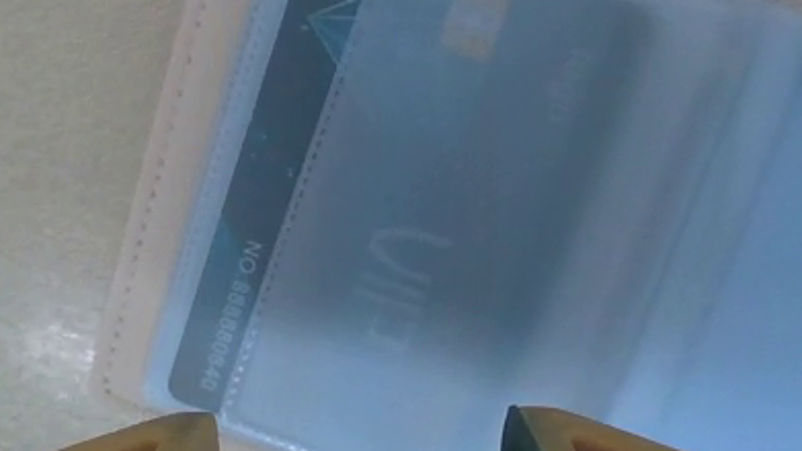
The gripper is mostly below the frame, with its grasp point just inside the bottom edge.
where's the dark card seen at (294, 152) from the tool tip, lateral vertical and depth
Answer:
left: 1.2 centimetres, up: 1.2 centimetres and forward: 5.3 centimetres
